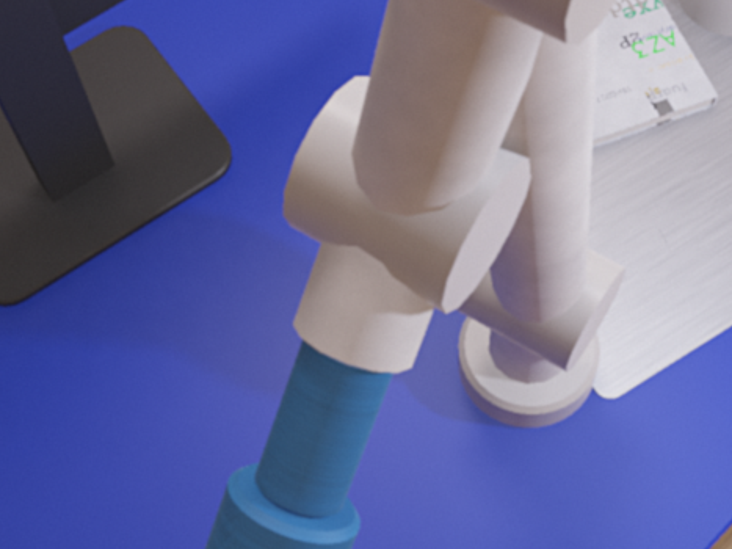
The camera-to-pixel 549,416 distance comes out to 91.1 cm.
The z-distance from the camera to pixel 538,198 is 59.9 cm.
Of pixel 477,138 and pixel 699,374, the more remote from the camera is pixel 699,374.
